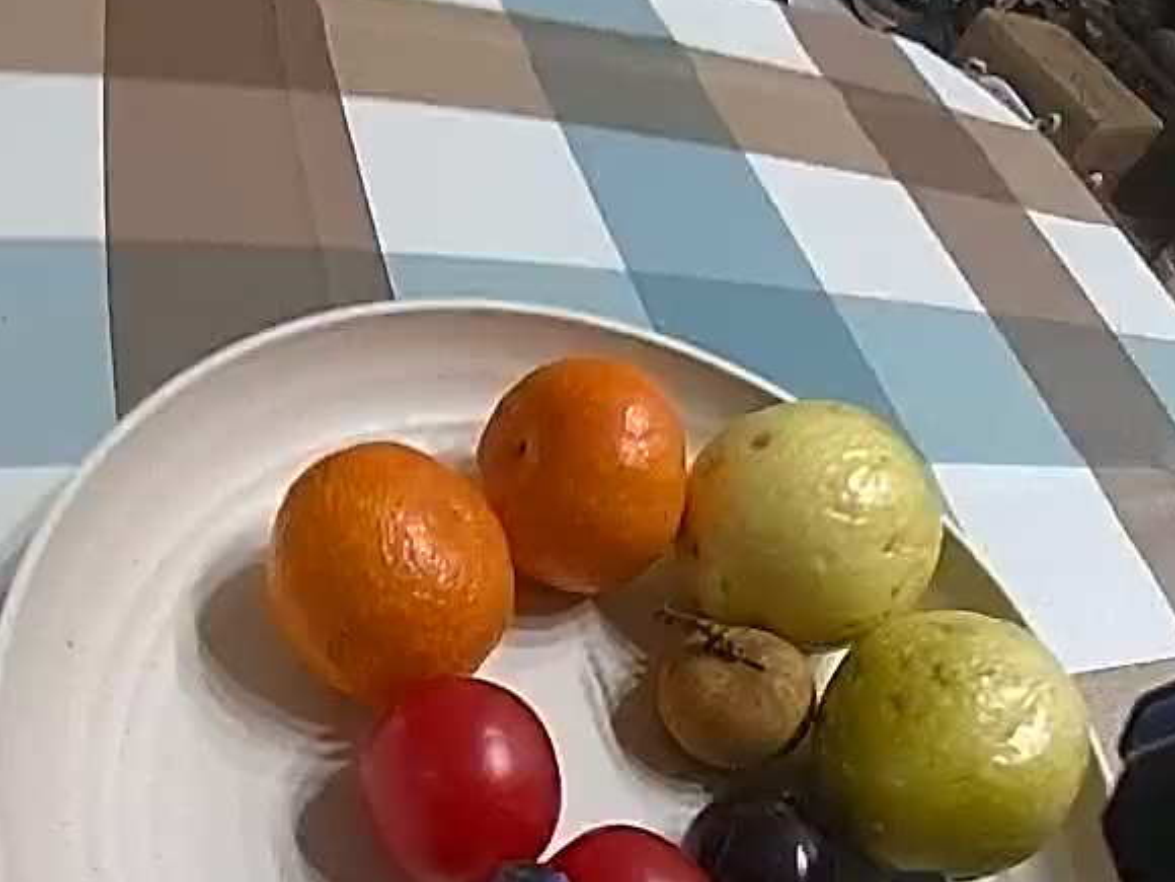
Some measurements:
- little brown stemmed fruit in frame: Yes.
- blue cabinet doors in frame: No.
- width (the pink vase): No pink vase in this image.
